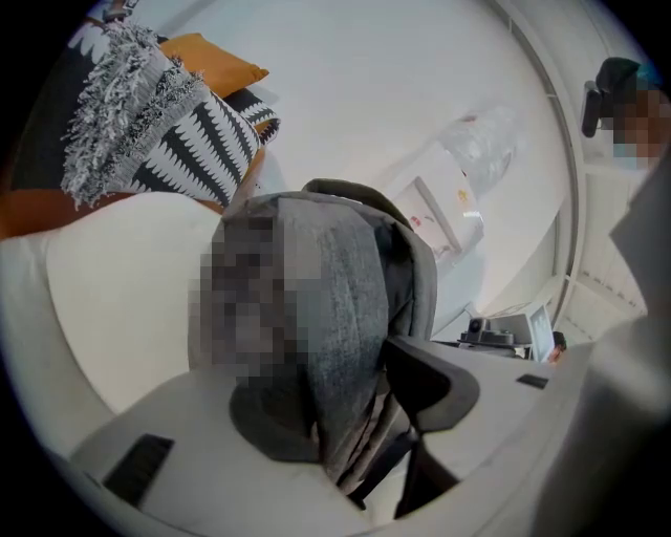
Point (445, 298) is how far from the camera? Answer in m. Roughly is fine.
0.86
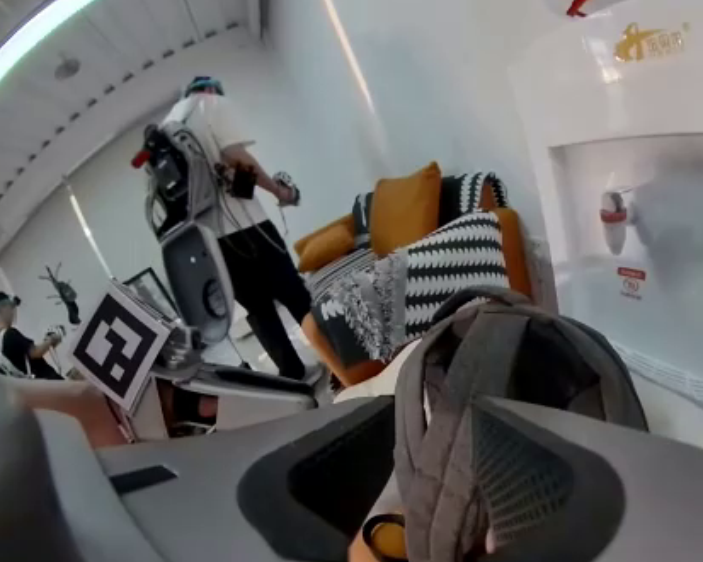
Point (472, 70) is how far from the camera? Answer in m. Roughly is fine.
0.50
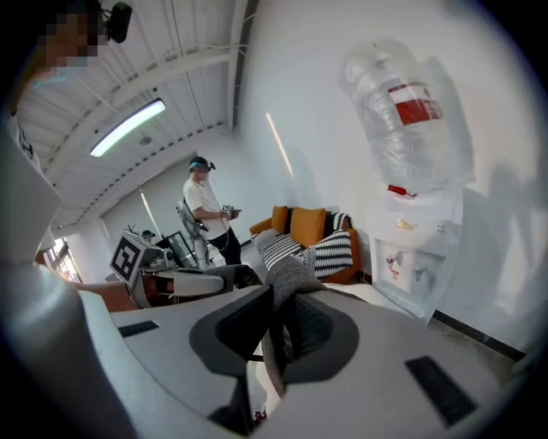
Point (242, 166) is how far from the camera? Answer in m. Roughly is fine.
2.69
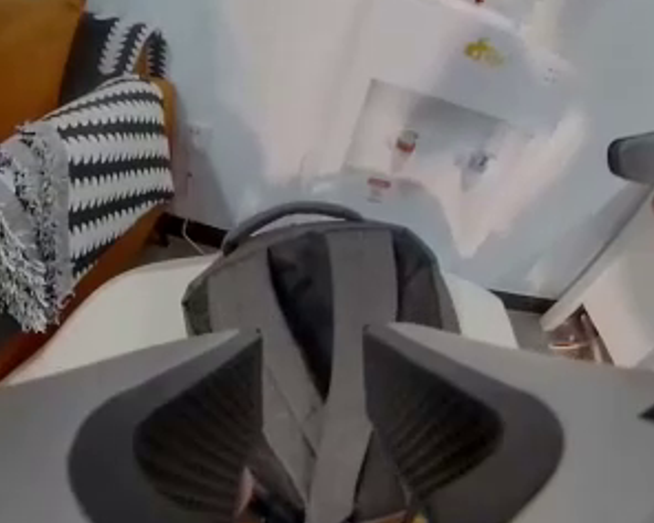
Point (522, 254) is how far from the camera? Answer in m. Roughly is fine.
1.01
